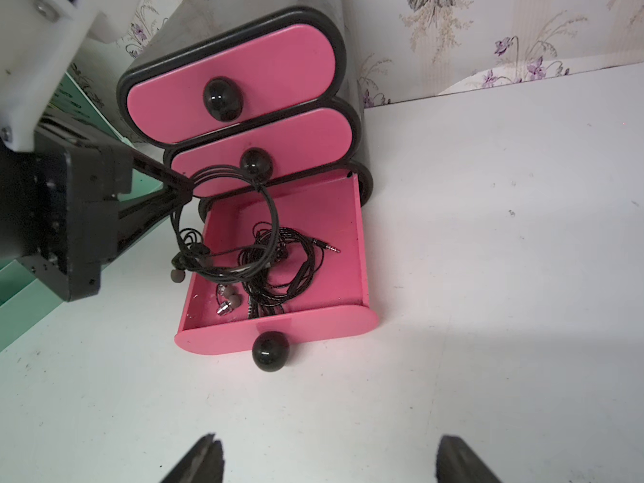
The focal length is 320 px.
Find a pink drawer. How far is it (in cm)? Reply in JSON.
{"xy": [280, 68], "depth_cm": 24.9}
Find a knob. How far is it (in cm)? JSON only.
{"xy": [222, 95], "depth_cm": 24.6}
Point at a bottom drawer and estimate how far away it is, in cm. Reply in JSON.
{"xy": [331, 312], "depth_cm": 25.2}
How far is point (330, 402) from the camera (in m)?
0.254
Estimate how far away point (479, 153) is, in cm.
35.9
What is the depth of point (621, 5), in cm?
37.3
